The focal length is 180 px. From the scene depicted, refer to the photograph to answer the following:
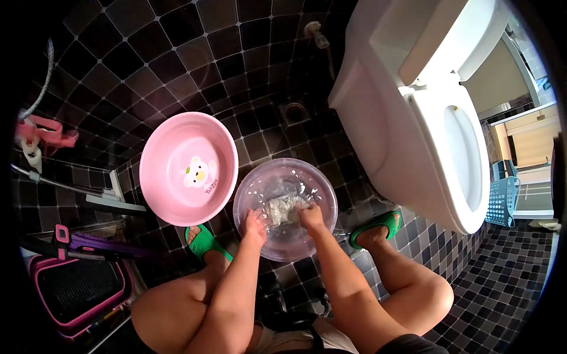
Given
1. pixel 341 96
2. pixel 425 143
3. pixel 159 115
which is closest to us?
pixel 425 143

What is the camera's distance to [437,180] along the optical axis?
0.29m

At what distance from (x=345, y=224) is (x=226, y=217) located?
44.6cm

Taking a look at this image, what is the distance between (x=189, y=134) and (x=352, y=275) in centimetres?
65.5

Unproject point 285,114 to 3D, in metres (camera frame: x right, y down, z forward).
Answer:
(-0.014, -0.249, 0.676)

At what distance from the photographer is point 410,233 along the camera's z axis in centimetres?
69.3

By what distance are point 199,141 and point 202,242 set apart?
359 millimetres

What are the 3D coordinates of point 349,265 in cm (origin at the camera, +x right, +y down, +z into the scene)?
(12.6, 18.2, 33.3)

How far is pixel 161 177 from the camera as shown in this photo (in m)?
0.55

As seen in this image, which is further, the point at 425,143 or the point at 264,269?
the point at 264,269

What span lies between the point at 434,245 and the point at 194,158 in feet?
4.60

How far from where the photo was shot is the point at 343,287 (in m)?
0.30

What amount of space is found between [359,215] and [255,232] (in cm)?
41.9

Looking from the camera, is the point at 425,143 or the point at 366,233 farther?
the point at 366,233

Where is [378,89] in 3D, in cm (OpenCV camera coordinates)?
(21.4, -21.3, 36.0)

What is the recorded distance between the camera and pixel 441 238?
0.73 m

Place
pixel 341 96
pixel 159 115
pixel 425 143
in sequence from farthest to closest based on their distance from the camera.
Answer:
pixel 341 96 > pixel 159 115 > pixel 425 143

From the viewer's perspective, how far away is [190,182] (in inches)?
23.15

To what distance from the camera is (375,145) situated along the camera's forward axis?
0.51 m

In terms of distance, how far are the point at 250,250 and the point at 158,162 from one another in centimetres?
45.7

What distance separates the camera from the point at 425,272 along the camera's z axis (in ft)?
0.94

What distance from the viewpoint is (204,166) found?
605 mm
